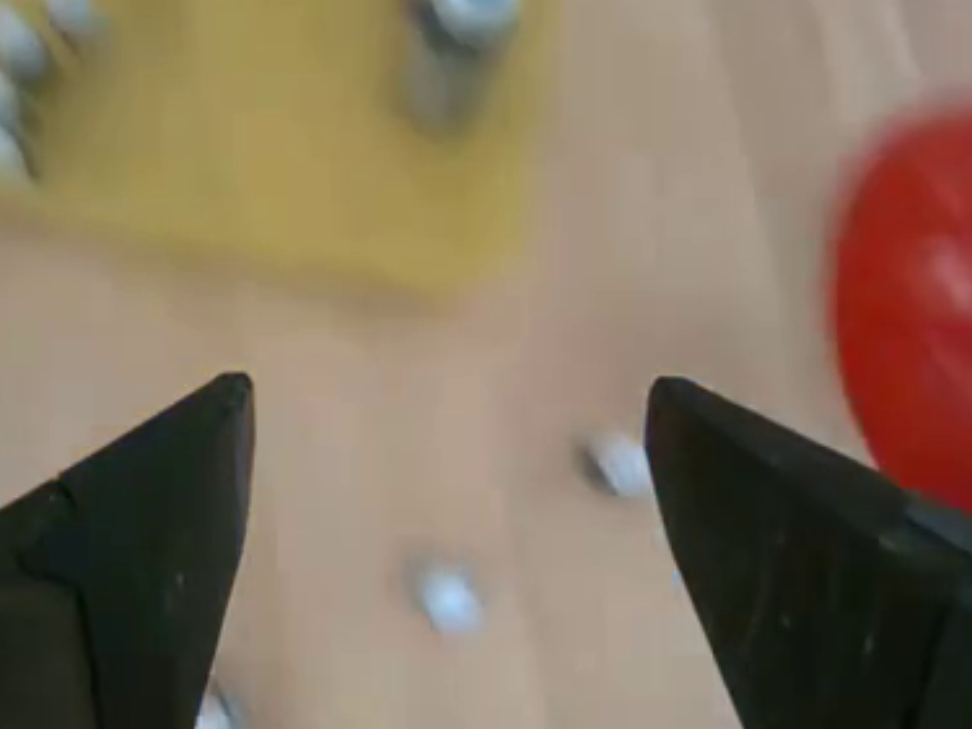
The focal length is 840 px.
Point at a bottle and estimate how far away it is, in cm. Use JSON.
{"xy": [465, 9], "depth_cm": 28.4}
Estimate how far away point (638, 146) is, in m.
0.38
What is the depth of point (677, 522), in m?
0.10
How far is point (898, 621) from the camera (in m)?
0.06
